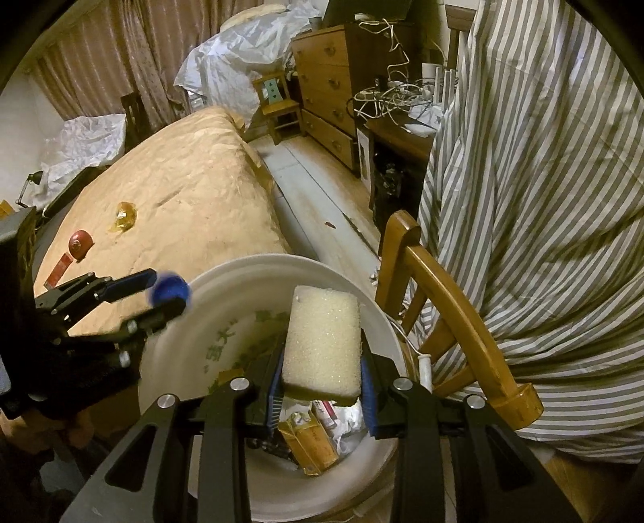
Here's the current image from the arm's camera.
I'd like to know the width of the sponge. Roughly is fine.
3 centimeters
